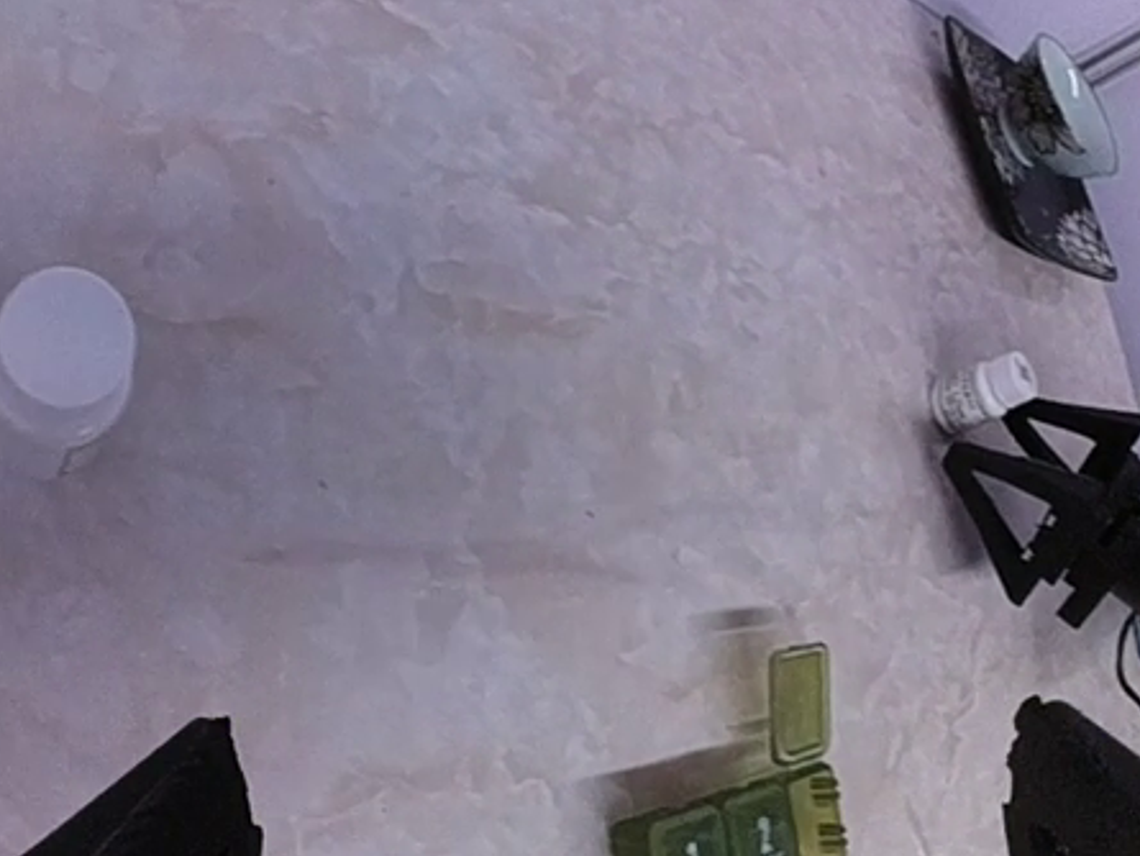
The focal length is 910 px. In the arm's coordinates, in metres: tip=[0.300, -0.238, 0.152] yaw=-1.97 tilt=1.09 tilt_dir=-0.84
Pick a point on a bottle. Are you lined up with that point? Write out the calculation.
Bottle: pixel (60, 347)
Spot straight below the gripper: (254, 748)
Gap right in the image ≈ -0.065 m
Gap up in the image ≈ 0.067 m
Image right, in the arm's axes = (cos(yaw), sin(yaw)) = (cos(-1.97), sin(-1.97)) = (-0.389, -0.921)
Image up, in the arm's axes = (-sin(yaw), cos(yaw)) = (0.921, -0.389)
Move = gap right * image right + gap up * image up = -0.065 * (-0.389, -0.921) + 0.067 * (0.921, -0.389) = (0.087, 0.034) m
Target = tip + move = (0.300, -0.238) + (0.087, 0.034) = (0.387, -0.204) m
Distance to move = sqrt(0.087^2 + 0.034^2) = 0.093 m
Lined up (within 0.02 m)? 0.093 >= 0.02, so no
